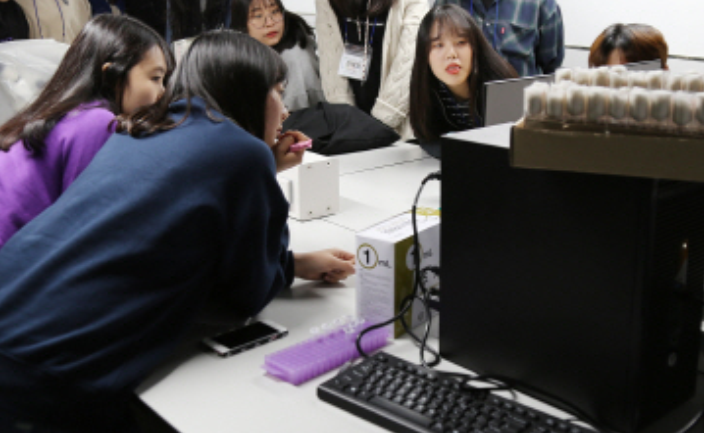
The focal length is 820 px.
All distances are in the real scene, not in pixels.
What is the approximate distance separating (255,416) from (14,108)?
6.04 feet

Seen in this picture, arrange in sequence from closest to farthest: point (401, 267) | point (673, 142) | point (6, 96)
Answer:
point (673, 142), point (401, 267), point (6, 96)

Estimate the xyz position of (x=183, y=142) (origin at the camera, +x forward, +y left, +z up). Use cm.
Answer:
(131, 27, 12)

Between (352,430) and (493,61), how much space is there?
175cm

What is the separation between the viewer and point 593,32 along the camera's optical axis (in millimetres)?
3976

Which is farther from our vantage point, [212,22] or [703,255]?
[212,22]

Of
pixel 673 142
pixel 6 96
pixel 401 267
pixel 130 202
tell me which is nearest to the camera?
pixel 673 142

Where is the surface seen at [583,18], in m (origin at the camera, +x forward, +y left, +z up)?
(4.01, -1.14, 0.98)

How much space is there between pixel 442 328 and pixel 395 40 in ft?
7.46

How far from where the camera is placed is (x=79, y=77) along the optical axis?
1790mm

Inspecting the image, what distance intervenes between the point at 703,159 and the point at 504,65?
1.74 metres

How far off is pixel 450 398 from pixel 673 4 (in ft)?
9.68

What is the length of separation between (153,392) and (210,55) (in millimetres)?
602

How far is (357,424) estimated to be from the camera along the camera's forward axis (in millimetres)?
1270

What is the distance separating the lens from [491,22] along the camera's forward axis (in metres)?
3.41

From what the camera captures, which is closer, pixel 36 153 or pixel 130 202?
pixel 130 202

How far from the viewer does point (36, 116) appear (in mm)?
1682

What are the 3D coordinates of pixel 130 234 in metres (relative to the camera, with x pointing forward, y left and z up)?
(1.27, 0.34, -0.03)

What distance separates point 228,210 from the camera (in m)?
1.34

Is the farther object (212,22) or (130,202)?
(212,22)

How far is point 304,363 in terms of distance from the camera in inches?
55.8

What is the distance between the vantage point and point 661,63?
94.4 inches

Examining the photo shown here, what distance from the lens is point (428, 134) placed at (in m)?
2.88
